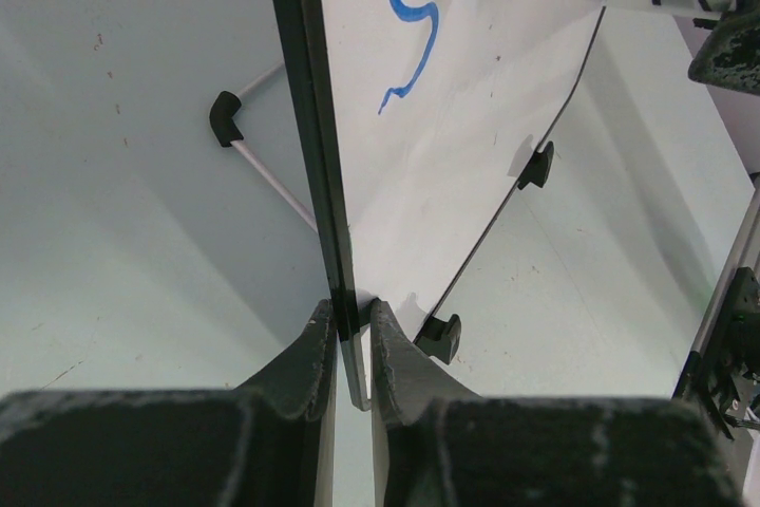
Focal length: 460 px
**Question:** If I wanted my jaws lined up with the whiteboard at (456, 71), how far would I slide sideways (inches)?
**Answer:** 1.2 right

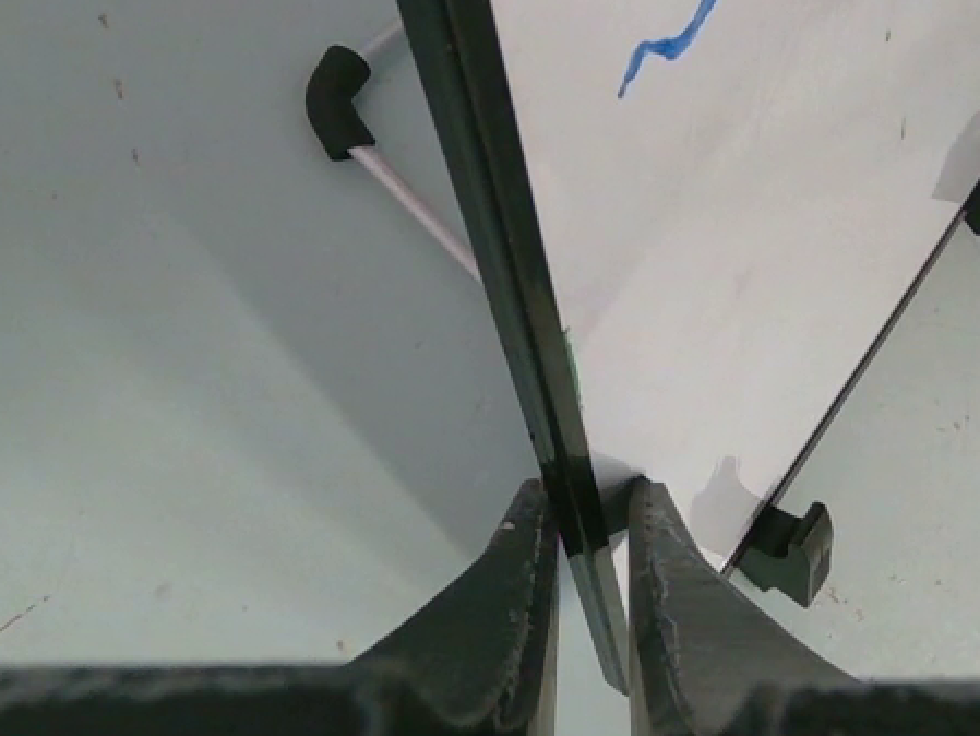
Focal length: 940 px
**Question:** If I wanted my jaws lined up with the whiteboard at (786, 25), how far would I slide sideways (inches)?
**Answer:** 1.0 right

